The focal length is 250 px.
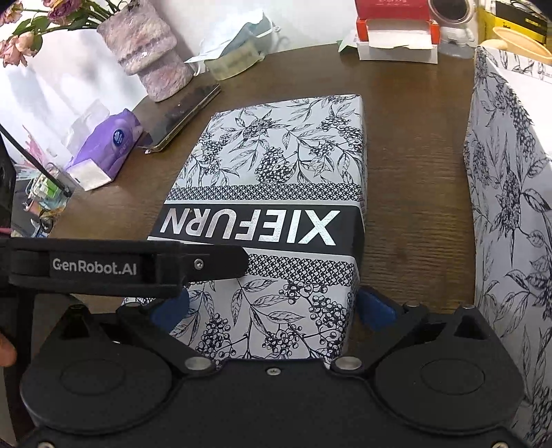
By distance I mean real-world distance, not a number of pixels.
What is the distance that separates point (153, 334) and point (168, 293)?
0.047 feet

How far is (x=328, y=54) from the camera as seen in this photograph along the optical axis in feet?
1.097

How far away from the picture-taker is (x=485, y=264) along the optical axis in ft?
0.348

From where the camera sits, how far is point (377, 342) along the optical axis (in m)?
0.063

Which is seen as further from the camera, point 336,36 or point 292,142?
point 336,36

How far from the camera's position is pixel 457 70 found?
0.227 m

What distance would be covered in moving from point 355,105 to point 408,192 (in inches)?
3.23

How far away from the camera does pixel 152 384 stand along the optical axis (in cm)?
4.4

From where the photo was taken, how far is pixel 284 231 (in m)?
0.147

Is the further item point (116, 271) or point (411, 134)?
point (411, 134)

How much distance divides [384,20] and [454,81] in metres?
0.122

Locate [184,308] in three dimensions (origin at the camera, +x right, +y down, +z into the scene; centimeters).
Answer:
(-4.4, 4.2, 12.0)

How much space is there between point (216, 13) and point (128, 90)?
37.9 cm

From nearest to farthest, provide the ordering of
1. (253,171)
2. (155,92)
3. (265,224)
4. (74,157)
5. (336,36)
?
(265,224)
(253,171)
(74,157)
(336,36)
(155,92)

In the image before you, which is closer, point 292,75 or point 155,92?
point 292,75

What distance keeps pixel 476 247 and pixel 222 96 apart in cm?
38.2

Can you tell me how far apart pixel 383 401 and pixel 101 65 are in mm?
852

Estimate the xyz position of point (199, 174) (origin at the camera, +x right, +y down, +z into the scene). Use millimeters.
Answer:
(-60, -43, 204)

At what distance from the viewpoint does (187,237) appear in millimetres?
172

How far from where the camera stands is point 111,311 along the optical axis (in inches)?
8.34

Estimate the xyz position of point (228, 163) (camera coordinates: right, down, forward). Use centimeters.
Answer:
(-3.5, -4.9, 19.8)

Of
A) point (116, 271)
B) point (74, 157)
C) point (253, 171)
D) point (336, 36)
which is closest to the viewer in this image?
point (116, 271)

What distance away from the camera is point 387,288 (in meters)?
0.144
